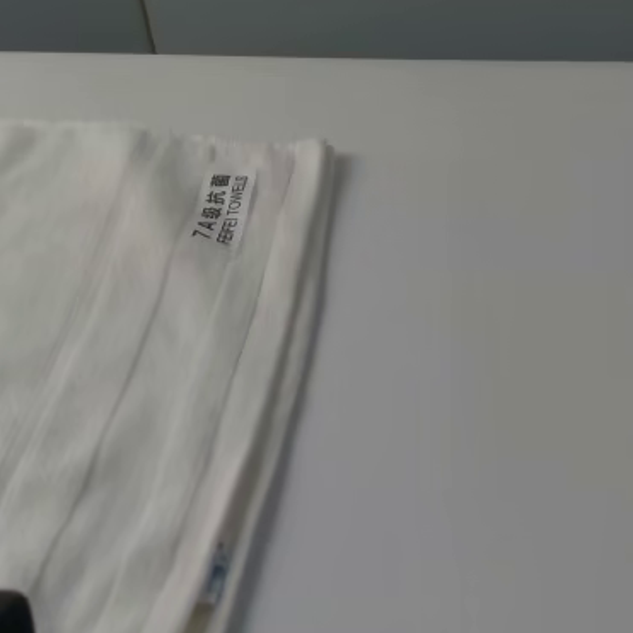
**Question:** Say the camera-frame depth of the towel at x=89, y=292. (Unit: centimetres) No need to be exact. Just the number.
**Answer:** 51

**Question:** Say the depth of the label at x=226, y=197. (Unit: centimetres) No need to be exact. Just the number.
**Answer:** 56

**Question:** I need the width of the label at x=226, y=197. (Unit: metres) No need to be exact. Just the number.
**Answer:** 0.03

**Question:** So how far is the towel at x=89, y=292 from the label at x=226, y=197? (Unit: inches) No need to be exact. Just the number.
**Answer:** 4

